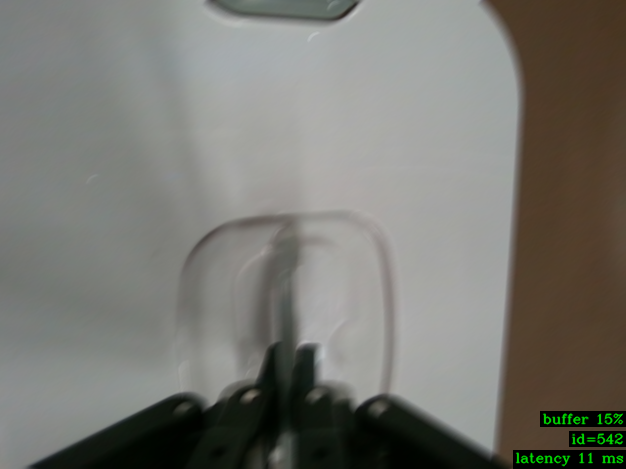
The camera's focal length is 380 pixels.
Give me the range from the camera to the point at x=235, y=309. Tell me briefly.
Roughly 6.3 inches.

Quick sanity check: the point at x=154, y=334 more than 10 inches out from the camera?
No.

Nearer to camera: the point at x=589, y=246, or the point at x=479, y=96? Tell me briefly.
The point at x=479, y=96 is closer.

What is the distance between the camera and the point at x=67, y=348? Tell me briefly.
It's 5.7 inches away.

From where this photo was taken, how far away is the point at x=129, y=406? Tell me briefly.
6.1 inches.

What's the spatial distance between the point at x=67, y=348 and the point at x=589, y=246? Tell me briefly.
It comes to 18.8 inches.

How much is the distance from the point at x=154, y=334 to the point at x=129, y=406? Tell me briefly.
1.3 inches or so.

